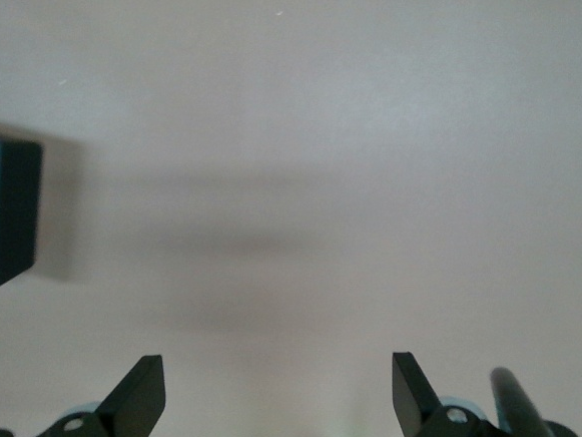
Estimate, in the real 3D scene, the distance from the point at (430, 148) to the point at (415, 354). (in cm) 35.6 cm.
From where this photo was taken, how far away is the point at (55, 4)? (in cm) 60.3 cm.
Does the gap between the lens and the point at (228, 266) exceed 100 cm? No.
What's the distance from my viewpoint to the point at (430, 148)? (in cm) 59.6 cm.
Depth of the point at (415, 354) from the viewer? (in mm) 673 mm.
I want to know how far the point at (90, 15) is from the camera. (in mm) 602 mm.
